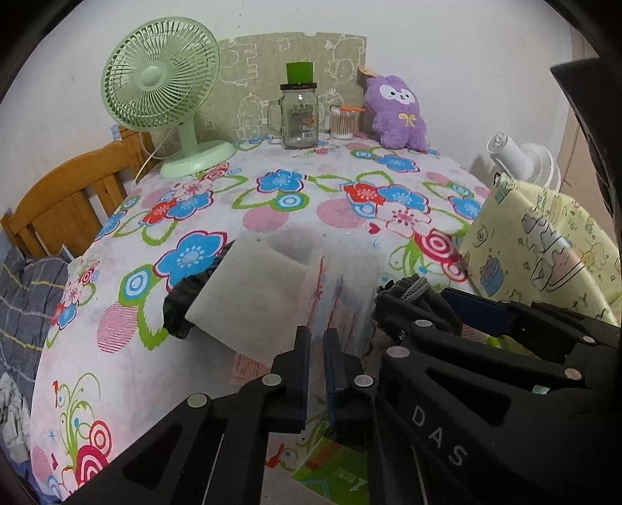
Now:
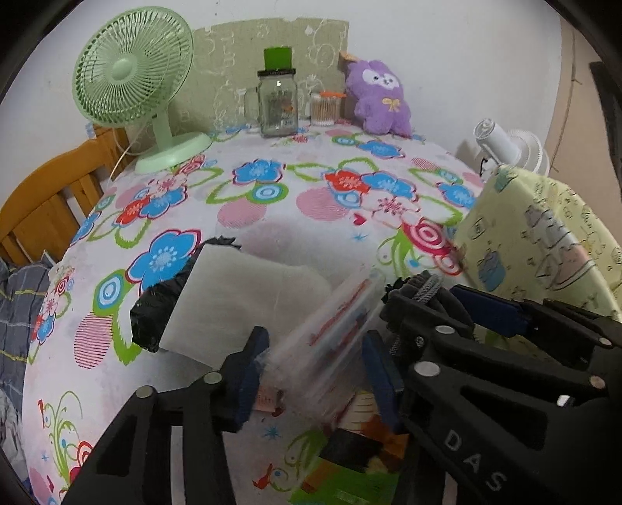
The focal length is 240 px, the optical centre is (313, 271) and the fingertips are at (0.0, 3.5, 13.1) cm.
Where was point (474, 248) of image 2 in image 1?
[477, 256]
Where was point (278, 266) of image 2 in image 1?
[301, 266]
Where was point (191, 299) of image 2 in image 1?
[224, 289]
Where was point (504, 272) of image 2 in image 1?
[503, 276]
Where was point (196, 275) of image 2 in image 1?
[229, 269]
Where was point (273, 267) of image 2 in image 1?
[297, 266]
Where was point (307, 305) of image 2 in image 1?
[325, 302]
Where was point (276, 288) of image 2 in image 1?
[299, 285]
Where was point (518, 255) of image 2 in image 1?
[515, 261]
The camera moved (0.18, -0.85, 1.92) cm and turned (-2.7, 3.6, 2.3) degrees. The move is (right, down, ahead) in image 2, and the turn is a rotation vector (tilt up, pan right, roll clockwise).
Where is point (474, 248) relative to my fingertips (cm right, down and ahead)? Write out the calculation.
Same point in image 1: (477, 256)
Lens distortion: too large to triangulate
Estimated depth ≈ 16.5 cm
Right of the camera ≈ 13.3 cm
Down from the camera ≈ -1.9 cm
From the fingertips = (right, down, depth) - fingertips = (13.3, -1.9, 16.5) - (0.0, 3.5, 13.1) = (13.3, -5.4, 3.4) cm
If I closed now, would that point be between the fingertips? no
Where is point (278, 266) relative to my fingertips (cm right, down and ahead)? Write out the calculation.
Same point in image 1: (301, 266)
Lens distortion: too large to triangulate
Estimated depth ≈ 14.2 cm
Right of the camera = (x - centre x) * depth / focal length = (278 - 313) * 14.2 / 240 = -2.1 cm
Down from the camera = (y - centre y) * depth / focal length = (266 - 271) * 14.2 / 240 = -0.3 cm
From the fingertips = (right, down, depth) - fingertips = (-2.1, -0.3, 14.2) - (0.0, 3.5, 13.1) = (-2.1, -3.8, 1.1) cm
If I closed now, would that point be between the fingertips? no
